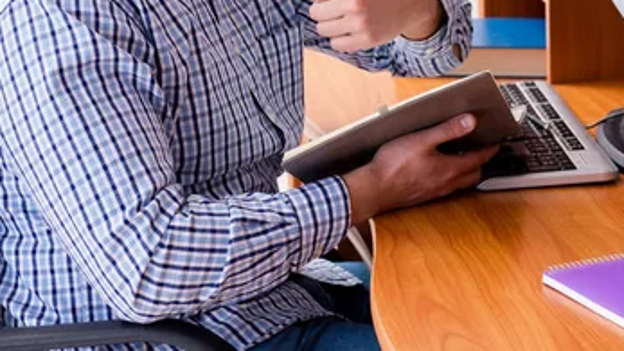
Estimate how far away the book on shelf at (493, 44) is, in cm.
239.1
